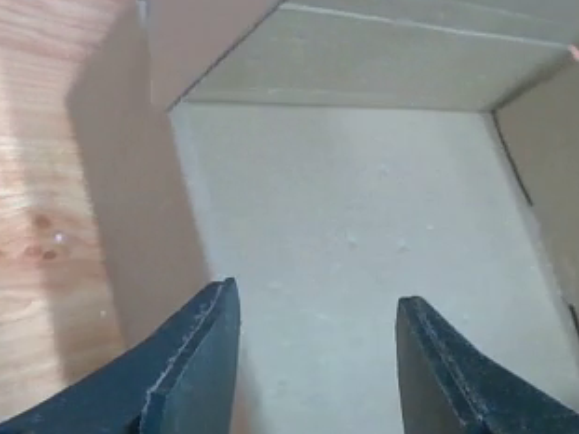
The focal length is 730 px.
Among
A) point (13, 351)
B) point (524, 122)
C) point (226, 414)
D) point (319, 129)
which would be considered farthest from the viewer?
point (524, 122)

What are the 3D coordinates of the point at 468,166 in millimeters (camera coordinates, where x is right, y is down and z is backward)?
(96, -27, -388)

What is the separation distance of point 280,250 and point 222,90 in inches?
2.63

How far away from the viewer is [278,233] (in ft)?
0.96

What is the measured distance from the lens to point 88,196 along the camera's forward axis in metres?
0.25

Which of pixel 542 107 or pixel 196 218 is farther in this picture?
pixel 542 107

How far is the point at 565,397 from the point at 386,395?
0.403 ft

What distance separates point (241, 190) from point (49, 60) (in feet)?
0.28

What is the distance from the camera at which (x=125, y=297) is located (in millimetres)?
240

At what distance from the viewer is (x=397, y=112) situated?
0.36 meters

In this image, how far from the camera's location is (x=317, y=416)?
27.3 centimetres

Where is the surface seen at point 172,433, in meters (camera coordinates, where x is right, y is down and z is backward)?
(-0.014, 0.026, -0.087)

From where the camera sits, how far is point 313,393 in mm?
275

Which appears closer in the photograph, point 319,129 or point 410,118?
point 319,129

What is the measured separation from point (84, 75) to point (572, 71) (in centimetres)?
25.7

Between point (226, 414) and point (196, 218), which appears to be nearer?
point (226, 414)

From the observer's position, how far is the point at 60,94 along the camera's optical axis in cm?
26.0

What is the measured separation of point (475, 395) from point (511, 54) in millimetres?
269

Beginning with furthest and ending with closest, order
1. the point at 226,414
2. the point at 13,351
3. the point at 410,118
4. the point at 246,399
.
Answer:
the point at 410,118, the point at 13,351, the point at 246,399, the point at 226,414

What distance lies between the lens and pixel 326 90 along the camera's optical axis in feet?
1.02

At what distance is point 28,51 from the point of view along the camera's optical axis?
259mm

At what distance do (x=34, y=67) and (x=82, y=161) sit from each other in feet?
0.12

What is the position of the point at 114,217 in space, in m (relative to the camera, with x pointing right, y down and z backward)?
(-0.057, 0.000, -0.240)
